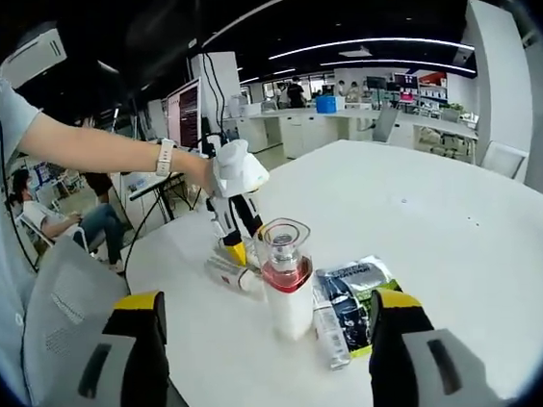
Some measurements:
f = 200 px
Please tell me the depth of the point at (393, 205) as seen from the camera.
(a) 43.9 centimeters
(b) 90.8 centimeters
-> (a)
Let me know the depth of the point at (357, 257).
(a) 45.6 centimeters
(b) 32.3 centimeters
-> (b)
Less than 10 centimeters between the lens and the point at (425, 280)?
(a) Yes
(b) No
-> (b)
